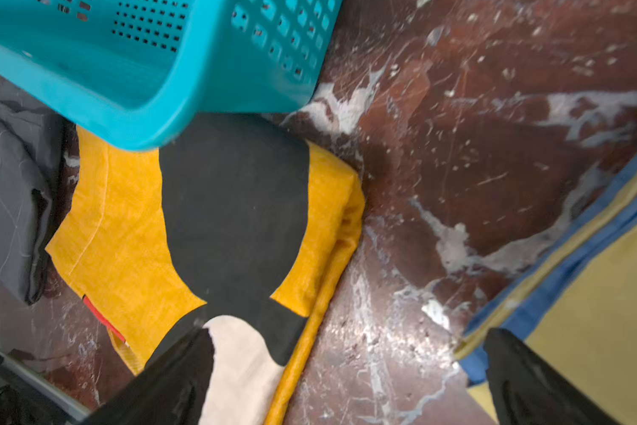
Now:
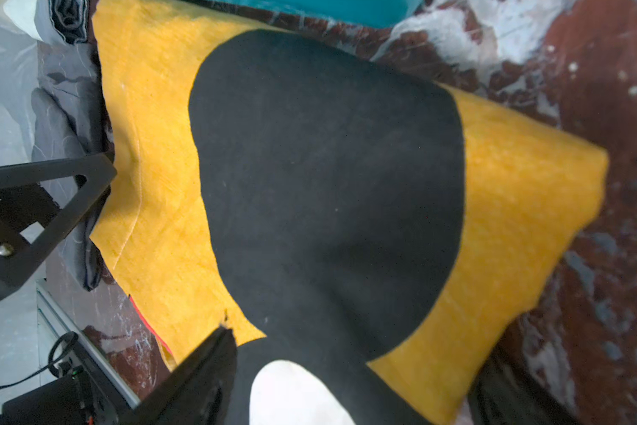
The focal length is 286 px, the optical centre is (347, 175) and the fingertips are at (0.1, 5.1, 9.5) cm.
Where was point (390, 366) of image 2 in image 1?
[281, 292]
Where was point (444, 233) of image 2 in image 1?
[302, 214]
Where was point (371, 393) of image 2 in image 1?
[272, 312]
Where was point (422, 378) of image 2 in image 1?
[294, 291]
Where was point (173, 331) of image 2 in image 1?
[127, 319]
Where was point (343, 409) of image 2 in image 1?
[256, 331]
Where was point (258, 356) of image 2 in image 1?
[201, 317]
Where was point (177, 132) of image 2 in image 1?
[147, 160]
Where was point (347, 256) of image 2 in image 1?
[260, 236]
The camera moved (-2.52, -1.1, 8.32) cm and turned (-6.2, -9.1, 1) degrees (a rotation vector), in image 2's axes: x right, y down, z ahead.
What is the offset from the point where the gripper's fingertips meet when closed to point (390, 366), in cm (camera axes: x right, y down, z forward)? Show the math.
In image 1: (281, 292)
Lens distortion: small
With the camera's turn undone = (281, 292) rotated by (6.2, 9.1, -1) degrees = (331, 256)
Shift in y = 256 - 366 = -110 px
Pixels from centre = 256 - 175 = 81 px
Depth = (focal length * move down - pixels from centre * move ahead) / shift = (286 * (-1.1) - 81 * 8.32) / (-110) = (-314.6 - 673.92) / (-110) = -988.52 / (-110) = 9.0 cm
Right of the camera: about 1.4 cm
Down from the camera: about 5.6 cm
Offset = (right, down, depth) - fingertips = (1.4, 5.6, 9.0) - (0.1, 5.1, 9.5) = (1.3, 0.5, -0.5) cm
Is that point where the fingertips would close? yes
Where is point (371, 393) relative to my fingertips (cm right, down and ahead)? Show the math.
In image 1: (272, 312)
Lens distortion: small
With the camera's turn undone = (272, 312) rotated by (6.2, 9.1, -1) degrees = (323, 273)
Shift in y = 273 - 393 = -120 px
Pixels from centre = 273 - 175 = 98 px
Depth = (focal length * move down - pixels from centre * move ahead) / shift = (286 * (-1.1) - 98 * 8.32) / (-120) = (-314.6 - 815.36) / (-120) = -1129.96 / (-120) = 9.4 cm
Right of the camera: about 0.8 cm
Down from the camera: about 6.7 cm
Offset = (right, down, depth) - fingertips = (0.8, 6.7, 9.4) - (0.1, 5.1, 9.5) = (0.7, 1.6, -0.1) cm
Is that point where the fingertips would close? maybe
